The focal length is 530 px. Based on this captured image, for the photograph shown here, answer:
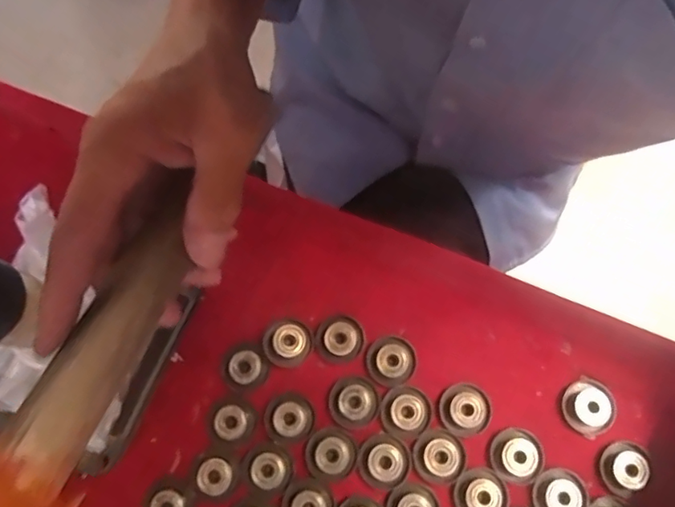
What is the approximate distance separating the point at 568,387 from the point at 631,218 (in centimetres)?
115.7

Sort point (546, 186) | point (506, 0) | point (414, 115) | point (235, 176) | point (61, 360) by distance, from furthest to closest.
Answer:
point (546, 186) > point (414, 115) > point (506, 0) > point (235, 176) > point (61, 360)

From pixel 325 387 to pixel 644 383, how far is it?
0.212 meters

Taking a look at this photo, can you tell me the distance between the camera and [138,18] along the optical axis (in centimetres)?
137.5

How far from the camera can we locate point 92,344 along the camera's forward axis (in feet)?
0.690

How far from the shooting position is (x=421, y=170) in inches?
19.93

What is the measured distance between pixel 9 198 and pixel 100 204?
0.748 ft

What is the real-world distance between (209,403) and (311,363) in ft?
0.242

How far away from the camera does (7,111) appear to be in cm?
40.7

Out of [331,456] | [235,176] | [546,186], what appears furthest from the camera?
[546,186]

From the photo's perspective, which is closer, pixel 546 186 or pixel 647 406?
pixel 647 406

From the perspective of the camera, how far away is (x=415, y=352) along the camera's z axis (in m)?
0.360

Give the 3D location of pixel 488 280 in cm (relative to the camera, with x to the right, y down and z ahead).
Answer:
(10.5, 1.8, 37.2)

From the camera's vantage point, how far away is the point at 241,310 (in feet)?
1.213

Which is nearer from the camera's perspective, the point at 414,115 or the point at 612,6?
the point at 612,6

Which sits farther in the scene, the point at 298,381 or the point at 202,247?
the point at 298,381

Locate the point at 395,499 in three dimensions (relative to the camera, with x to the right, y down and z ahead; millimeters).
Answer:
(36, 155, 335)

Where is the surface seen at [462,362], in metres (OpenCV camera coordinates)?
(0.085, 0.074, 0.359)

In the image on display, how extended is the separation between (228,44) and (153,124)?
60 millimetres

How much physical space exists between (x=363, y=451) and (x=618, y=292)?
3.737ft

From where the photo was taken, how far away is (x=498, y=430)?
346mm

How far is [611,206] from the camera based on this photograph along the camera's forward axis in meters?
1.361

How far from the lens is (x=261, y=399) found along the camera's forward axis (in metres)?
0.354
